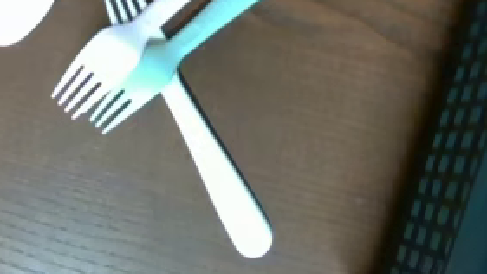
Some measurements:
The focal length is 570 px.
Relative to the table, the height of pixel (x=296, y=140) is 0mm.
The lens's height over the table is 303mm.
